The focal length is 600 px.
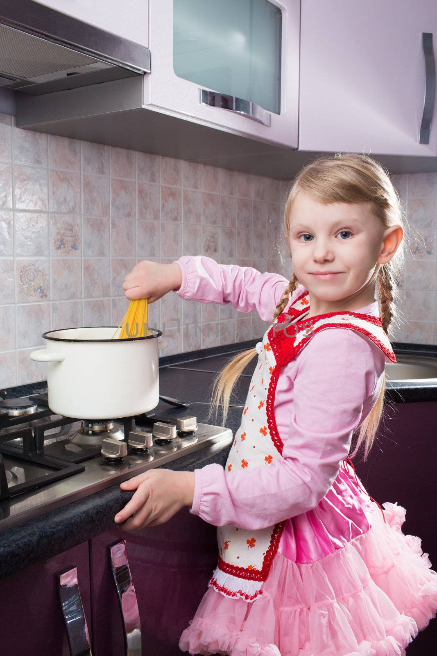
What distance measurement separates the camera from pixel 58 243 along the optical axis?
4.47 feet

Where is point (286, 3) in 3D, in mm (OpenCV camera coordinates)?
(166, -788, 1461)

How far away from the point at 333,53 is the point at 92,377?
46.0 inches

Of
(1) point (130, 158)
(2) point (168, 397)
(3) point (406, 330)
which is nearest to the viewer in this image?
(2) point (168, 397)

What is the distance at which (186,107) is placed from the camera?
1.16 meters

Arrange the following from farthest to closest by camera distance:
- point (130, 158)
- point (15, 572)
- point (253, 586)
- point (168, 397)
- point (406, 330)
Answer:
1. point (406, 330)
2. point (130, 158)
3. point (168, 397)
4. point (253, 586)
5. point (15, 572)

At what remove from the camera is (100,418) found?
0.85 metres

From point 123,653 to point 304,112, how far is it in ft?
4.20

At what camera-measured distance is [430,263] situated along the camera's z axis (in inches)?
81.4

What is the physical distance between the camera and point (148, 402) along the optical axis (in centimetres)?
90

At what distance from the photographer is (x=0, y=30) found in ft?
2.94

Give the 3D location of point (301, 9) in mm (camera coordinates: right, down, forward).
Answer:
(211, -811, 1533)

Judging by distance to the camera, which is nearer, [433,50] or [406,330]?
[433,50]

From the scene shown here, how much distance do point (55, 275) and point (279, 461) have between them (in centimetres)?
78

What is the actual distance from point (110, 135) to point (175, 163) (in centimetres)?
36

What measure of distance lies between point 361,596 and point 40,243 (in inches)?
37.1

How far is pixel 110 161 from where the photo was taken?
1.47 m

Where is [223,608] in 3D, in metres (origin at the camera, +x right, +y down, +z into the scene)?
(0.01, 0.41, 0.88)

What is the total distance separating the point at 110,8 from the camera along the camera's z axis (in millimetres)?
1000

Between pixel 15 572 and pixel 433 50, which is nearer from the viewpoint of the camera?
pixel 15 572

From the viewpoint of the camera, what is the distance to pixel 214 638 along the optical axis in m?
0.85

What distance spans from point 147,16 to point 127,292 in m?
0.52

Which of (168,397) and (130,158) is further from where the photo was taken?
(130,158)
